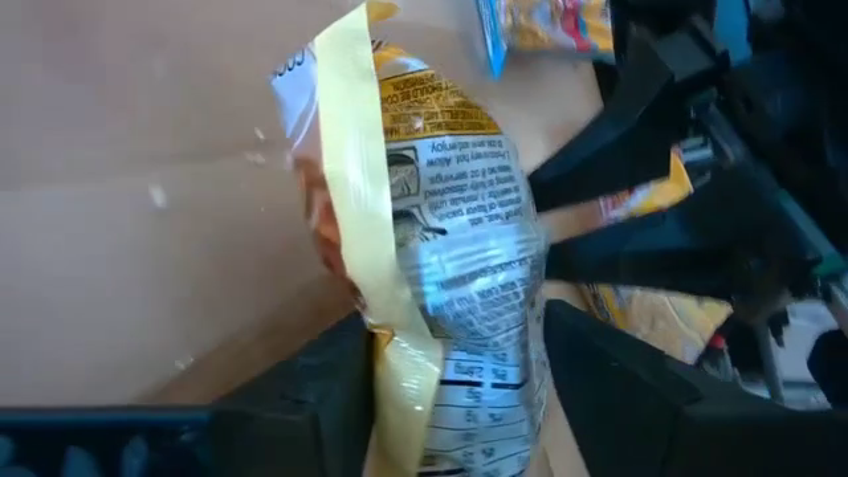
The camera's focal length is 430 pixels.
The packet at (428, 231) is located 0.033 m from the end effector's fingertips.
